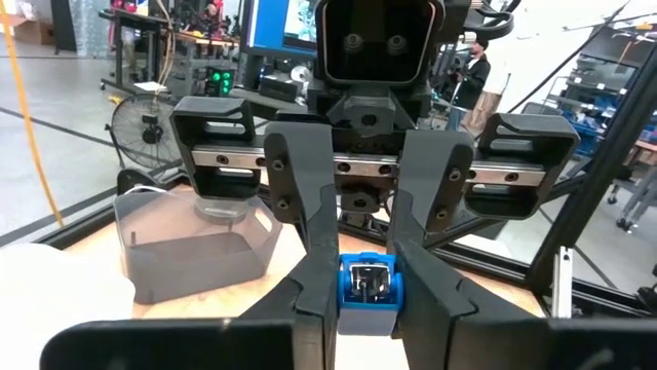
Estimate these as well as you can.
[INFO] viewer distance to pixel column 159, row 154 (m): 2.35
[INFO] depth reading for pixel column 144, row 165 (m): 2.39
[INFO] pixel column 477, row 204 distance to camera (m): 0.18
[INFO] camera-to-pixel column 450, row 23 distance (m): 0.15
[INFO] pixel column 105, row 338 observed depth (m): 0.04
[INFO] pixel column 194, row 121 depth value (m): 0.16
[INFO] pixel column 413, row 309 distance to camera (m): 0.08
